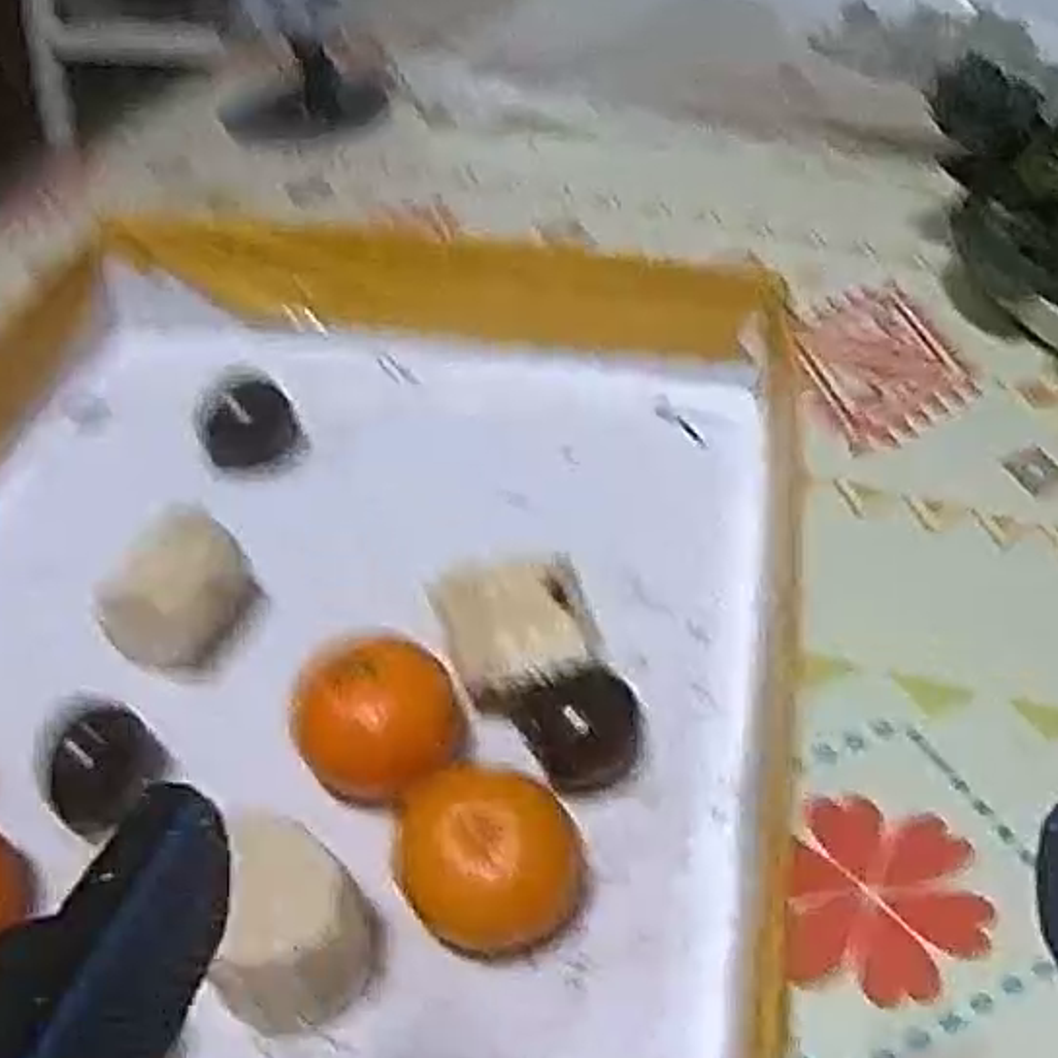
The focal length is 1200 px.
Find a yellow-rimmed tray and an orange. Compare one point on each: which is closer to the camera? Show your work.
Yellow-rimmed tray: pixel (490, 396), depth ≈ 36.7 cm
Orange: pixel (490, 853), depth ≈ 21.0 cm
Depths: 21.0 < 36.7
Closer to the camera: orange
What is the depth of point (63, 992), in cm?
7.9
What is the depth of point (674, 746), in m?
0.266
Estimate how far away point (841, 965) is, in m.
0.228
